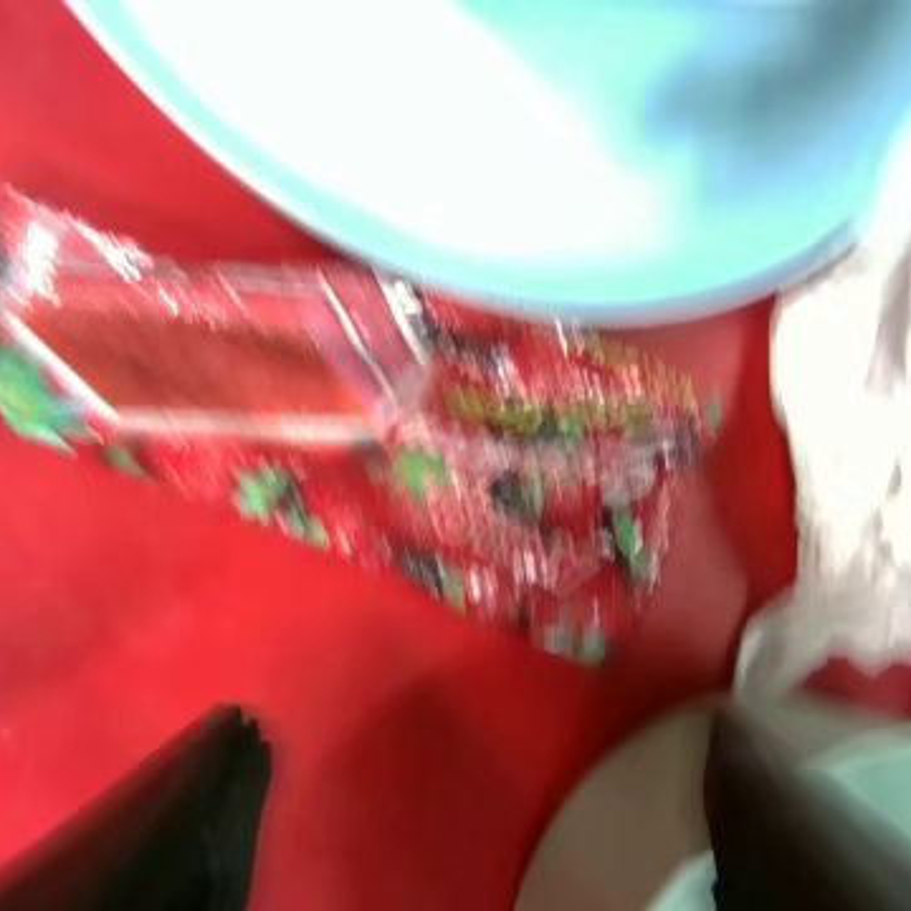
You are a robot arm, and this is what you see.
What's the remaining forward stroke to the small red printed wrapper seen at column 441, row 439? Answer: 5.8 centimetres
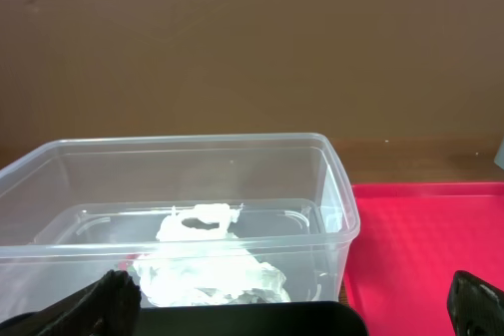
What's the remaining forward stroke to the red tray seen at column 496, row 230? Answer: 24.1 centimetres
